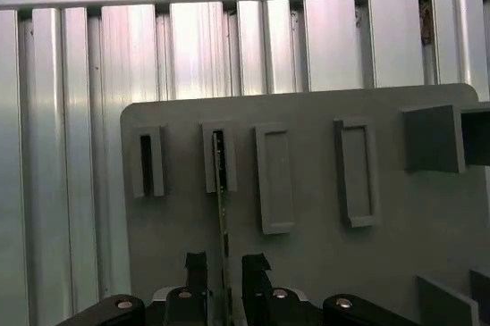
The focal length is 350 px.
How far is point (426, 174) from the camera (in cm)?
20.1
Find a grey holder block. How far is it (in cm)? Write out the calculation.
Pixel: (356, 147)
Opposite edges: (354, 117), (361, 226)
Size in the image = sqrt((361 - 354)**2 + (226 - 117)**2) = 109 px
Real size ~ 5.8 cm
Distance from the camera = focal length * real size / size in the image = 350 * 5.8 / 109 = 18.6 cm
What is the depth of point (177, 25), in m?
0.208
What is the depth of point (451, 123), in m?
0.165
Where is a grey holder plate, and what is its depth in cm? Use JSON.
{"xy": [325, 199], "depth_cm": 19.7}
